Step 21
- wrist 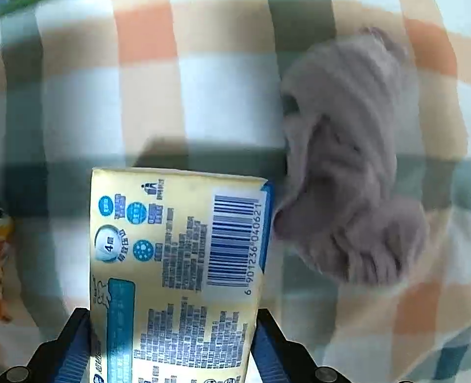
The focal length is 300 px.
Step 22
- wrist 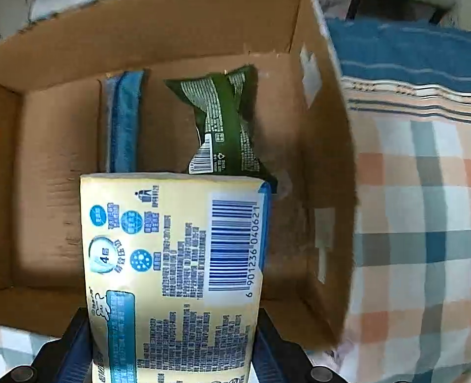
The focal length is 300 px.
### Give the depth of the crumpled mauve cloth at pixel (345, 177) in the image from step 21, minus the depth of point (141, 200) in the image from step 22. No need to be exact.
3 cm.

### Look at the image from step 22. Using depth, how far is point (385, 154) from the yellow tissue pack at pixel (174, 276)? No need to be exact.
Approx. 24 cm.

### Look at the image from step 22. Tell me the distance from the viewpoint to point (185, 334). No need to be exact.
Approx. 9 cm.

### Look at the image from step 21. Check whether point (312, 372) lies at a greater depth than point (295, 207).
No.

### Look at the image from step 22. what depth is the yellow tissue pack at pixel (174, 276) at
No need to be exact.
Approx. 9 cm.

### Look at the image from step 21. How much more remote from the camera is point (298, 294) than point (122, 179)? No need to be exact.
Approx. 5 cm.

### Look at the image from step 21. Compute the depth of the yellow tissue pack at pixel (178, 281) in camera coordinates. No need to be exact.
Approx. 9 cm.

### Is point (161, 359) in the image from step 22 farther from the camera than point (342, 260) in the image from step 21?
No.

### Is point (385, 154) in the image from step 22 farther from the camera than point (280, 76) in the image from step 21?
Yes.

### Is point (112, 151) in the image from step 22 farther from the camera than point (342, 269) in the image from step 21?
Yes.

